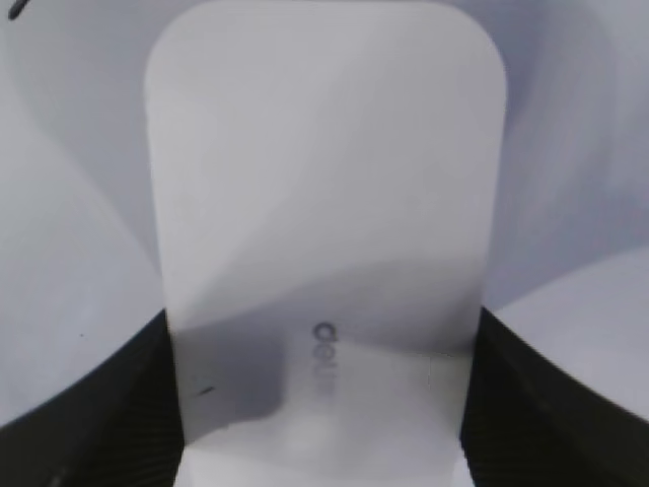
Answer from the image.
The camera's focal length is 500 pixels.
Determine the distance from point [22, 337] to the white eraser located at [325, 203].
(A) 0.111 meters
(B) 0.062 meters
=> (A)
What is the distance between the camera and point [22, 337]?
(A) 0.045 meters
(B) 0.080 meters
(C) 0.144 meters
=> (C)
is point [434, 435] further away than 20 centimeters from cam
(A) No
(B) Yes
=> (A)
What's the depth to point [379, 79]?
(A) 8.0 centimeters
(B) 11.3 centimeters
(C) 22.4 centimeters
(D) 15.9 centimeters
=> (A)
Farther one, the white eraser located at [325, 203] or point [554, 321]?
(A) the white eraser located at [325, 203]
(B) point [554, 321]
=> (B)
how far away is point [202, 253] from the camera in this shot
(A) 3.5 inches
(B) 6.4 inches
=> (A)
